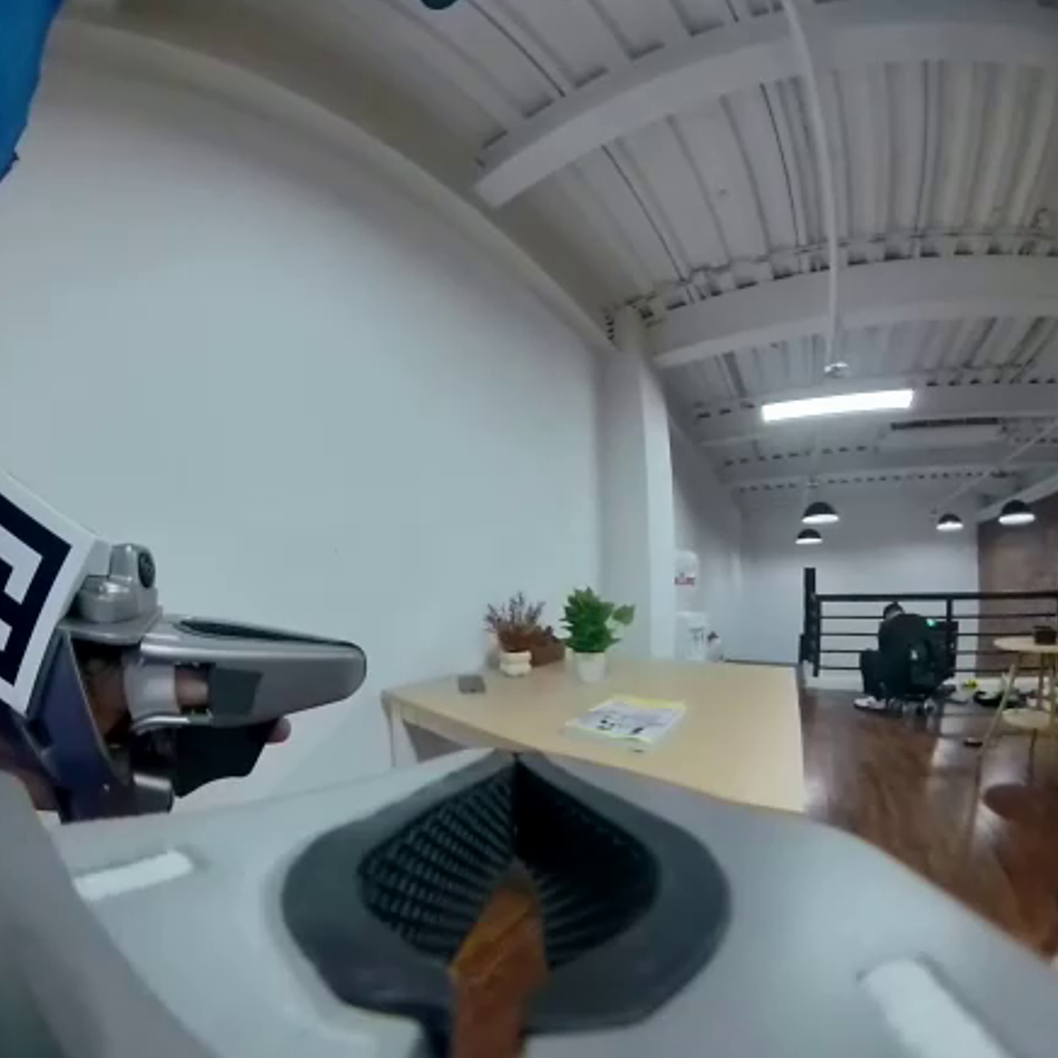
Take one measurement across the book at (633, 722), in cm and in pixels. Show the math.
Real span ≈ 19.5 cm
Edge pixels: (581, 717), (673, 727)
Apparent span = √((673 - 581)² + (727 - 717)²) = 93 px
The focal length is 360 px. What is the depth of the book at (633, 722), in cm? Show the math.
Depth = focal length · real span / apparent span = 360 · 19.5 / 93 = 75.5 cm
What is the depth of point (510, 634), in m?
1.182
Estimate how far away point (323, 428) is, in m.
0.891
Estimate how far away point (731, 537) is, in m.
5.238
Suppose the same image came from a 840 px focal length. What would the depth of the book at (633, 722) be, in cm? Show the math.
Depth = focal length · real span / apparent span = 840 · 19.5 / 93 = 176.1 cm
